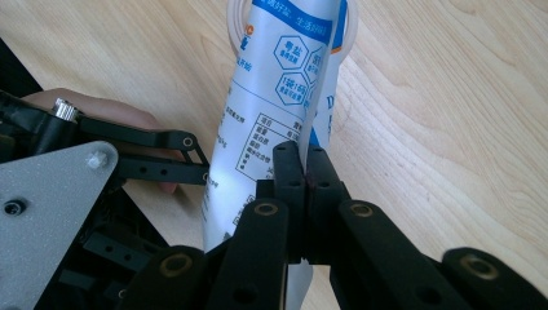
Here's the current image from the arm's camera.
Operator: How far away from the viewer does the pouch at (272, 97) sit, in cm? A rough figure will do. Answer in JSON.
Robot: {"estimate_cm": 12}
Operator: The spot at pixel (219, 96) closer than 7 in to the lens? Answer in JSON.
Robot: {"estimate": false}
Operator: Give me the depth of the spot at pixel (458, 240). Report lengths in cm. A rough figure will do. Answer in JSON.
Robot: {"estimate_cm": 27}
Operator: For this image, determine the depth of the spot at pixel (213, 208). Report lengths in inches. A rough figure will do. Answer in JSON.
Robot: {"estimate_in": 5}
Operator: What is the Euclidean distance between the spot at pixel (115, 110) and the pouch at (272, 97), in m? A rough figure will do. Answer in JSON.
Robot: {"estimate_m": 0.11}
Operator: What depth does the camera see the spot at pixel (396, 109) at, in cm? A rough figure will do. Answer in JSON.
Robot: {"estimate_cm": 26}
